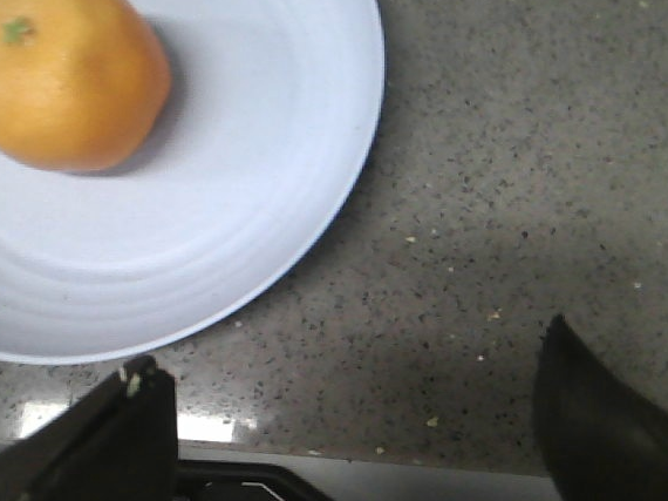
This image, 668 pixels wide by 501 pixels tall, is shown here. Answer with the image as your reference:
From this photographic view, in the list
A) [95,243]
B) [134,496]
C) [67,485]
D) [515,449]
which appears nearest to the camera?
[67,485]

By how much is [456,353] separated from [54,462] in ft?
0.570

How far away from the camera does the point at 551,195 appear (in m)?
0.241

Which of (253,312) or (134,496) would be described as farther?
(253,312)

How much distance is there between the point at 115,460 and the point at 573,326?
18.9cm

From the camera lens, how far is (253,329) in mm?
234

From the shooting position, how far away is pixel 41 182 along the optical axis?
24.7cm

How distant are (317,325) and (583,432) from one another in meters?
0.146

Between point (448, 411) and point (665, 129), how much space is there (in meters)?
0.151

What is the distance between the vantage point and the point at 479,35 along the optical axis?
25.8 cm

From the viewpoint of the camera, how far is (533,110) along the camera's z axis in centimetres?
24.9

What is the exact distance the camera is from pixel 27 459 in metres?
0.079

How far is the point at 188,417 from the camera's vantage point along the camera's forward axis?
0.227 m

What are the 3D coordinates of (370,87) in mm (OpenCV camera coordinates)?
(14, -64, 224)

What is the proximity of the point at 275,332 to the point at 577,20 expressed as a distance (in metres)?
0.192

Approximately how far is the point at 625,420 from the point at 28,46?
0.202 m

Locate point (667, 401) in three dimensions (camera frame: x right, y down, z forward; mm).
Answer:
(127, 58, 223)

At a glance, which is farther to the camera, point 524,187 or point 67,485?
point 524,187

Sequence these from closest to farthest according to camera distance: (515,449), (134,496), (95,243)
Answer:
(134,496) → (515,449) → (95,243)

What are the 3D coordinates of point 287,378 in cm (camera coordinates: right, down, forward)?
(-1.8, 5.0, 22.9)

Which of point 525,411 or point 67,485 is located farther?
point 525,411

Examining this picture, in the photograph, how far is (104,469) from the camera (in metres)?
0.088

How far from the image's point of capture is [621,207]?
0.239 meters
